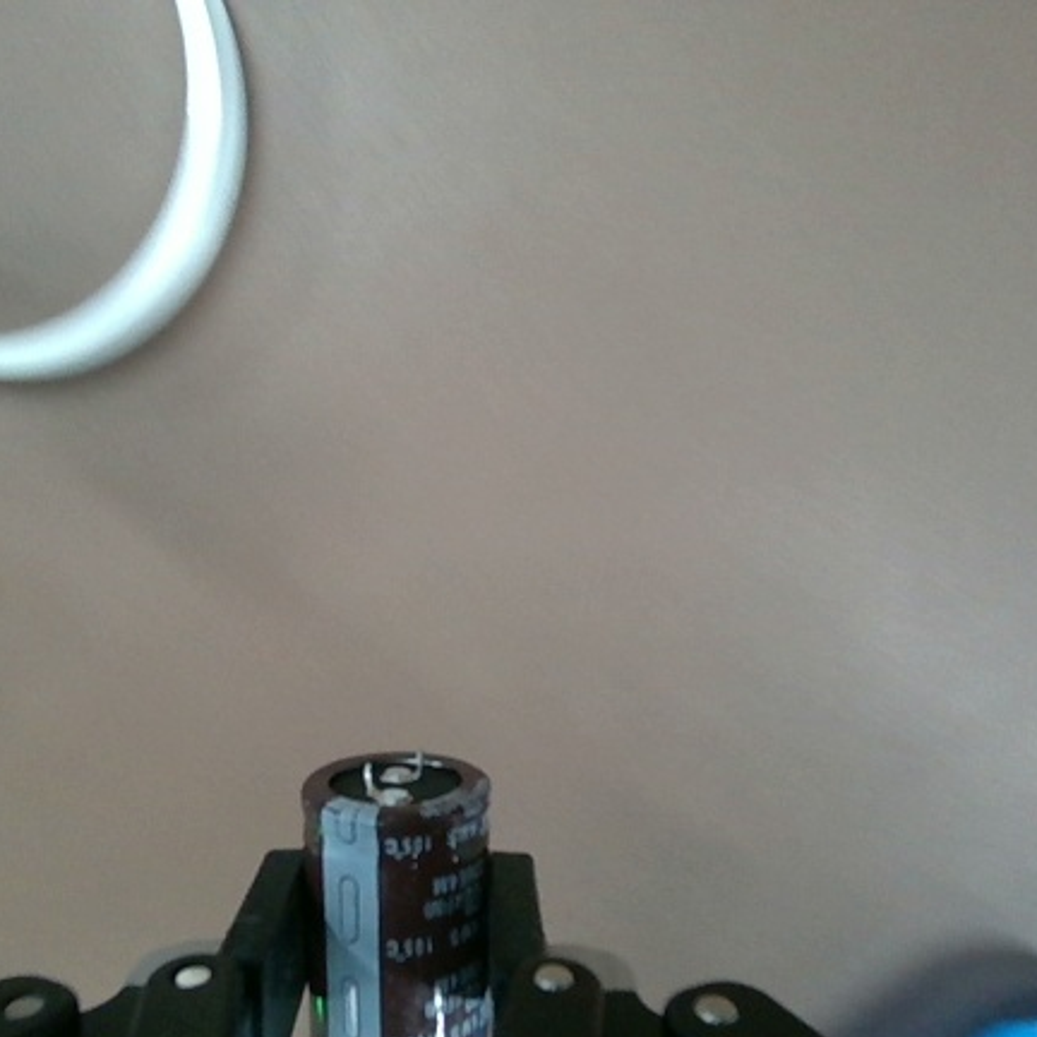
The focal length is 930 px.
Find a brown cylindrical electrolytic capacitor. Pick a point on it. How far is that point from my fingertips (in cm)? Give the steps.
Where the fingertips would meet: pixel (395, 937), depth ≈ 16.4 cm
Brown cylindrical electrolytic capacitor: pixel (397, 918), depth ≈ 13.7 cm
Ahead = object depth - fingertip depth = 13.7 - 16.4 = -2.7 cm
Right of the fingertips ≈ 0.2 cm
Down from the fingertips ≈ -1.3 cm
Total distance = √(ahead² + right² + down²) = √((-2.7)² + 0.2² + (-1.3)²) = 3.0 cm
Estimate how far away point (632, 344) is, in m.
0.295
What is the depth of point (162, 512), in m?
0.320
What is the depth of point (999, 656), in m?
0.305
